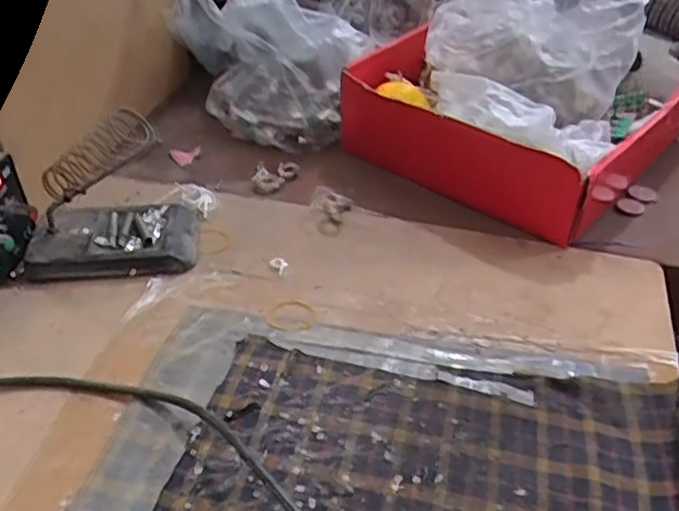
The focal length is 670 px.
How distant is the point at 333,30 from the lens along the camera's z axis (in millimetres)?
531

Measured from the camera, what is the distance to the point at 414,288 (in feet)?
1.429

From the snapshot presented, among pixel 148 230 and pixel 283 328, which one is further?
pixel 148 230

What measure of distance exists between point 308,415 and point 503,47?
0.352 meters

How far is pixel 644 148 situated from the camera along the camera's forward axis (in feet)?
1.994

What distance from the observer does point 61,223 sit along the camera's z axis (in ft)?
1.523

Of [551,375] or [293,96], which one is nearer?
[551,375]

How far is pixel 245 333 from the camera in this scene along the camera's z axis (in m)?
0.399

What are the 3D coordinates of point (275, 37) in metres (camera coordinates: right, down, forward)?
(-0.052, -0.174, 0.540)

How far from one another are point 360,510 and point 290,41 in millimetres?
370

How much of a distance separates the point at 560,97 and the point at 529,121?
81 mm

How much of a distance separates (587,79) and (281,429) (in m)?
0.335

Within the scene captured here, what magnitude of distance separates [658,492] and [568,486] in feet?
0.143

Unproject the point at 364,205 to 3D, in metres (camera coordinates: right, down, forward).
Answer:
(0.020, -0.039, 0.525)

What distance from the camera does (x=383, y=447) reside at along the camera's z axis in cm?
34.0

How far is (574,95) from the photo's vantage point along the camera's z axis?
0.506 metres

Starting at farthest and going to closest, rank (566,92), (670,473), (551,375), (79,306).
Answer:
(566,92), (79,306), (551,375), (670,473)

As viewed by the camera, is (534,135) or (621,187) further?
(621,187)

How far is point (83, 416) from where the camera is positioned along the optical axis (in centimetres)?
35.7

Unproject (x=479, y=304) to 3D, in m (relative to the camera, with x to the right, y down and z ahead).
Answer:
(0.088, 0.031, 0.424)

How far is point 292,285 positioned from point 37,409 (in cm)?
16.5

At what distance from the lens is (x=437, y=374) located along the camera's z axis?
37.7 centimetres

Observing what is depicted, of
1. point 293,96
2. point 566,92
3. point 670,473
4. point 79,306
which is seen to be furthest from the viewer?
point 293,96
